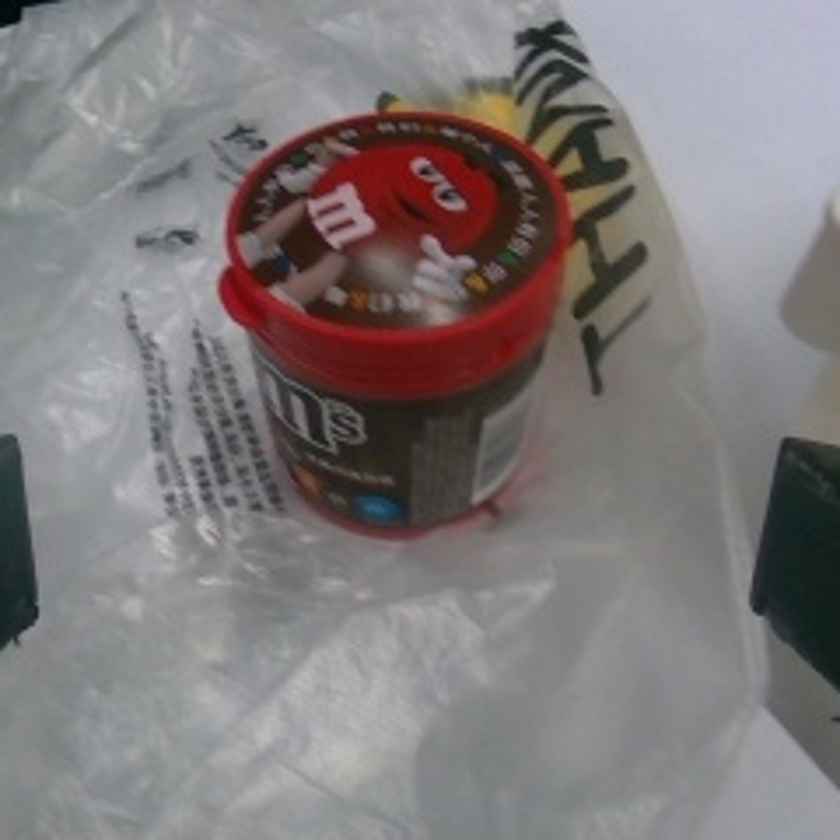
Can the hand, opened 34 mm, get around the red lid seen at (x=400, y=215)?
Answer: No
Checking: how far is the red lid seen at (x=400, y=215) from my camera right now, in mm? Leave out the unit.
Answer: 136
